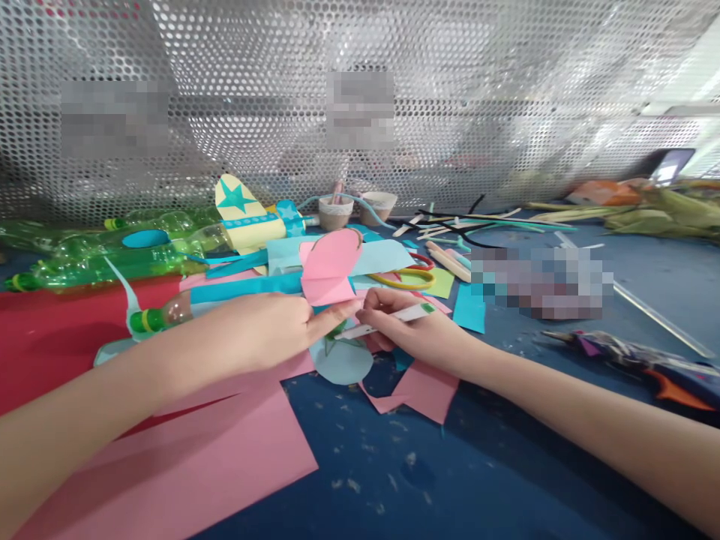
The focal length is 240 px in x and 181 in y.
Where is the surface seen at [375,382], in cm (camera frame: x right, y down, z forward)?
(1.2, 13.3, 21.9)

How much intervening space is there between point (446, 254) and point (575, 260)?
186 millimetres

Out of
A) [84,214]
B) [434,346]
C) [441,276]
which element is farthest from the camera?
[84,214]

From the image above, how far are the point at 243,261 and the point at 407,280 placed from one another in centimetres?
25.3

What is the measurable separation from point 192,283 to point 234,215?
0.16 metres

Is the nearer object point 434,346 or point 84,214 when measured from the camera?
point 434,346

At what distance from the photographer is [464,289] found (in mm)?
367

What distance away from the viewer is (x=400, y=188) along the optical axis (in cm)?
78.9

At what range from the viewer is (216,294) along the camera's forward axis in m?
0.20

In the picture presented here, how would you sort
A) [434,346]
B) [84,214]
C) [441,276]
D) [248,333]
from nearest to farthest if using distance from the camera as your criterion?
[248,333] < [434,346] < [441,276] < [84,214]

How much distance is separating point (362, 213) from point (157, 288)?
42.9 cm

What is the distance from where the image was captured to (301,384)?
0.20 metres

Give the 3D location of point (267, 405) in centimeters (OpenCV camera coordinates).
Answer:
(-7.5, 14.6, 18.0)

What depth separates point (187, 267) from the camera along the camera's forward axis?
1.021 feet

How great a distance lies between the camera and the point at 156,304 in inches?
8.45

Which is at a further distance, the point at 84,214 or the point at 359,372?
the point at 84,214

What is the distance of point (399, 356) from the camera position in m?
0.25

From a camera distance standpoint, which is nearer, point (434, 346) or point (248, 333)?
point (248, 333)

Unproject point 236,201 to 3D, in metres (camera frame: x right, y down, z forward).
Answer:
(-0.219, -0.164, 0.386)

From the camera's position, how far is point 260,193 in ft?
2.85

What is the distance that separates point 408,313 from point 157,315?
235 mm

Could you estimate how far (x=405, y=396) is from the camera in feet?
0.70

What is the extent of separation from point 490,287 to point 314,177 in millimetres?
806
